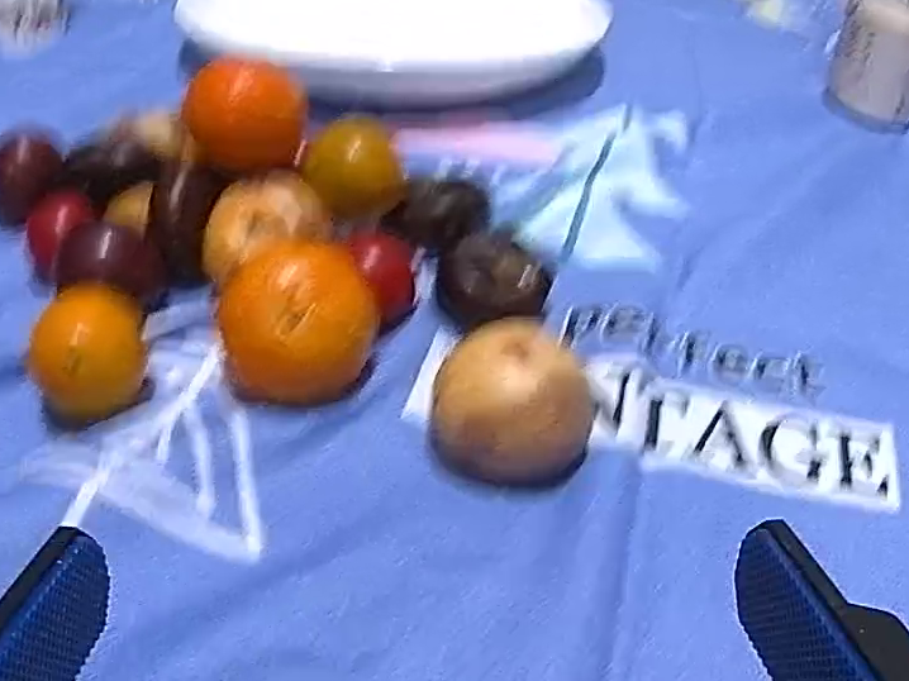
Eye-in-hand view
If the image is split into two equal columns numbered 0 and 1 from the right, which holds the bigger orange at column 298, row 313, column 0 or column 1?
column 1
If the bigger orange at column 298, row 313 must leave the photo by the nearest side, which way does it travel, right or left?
left
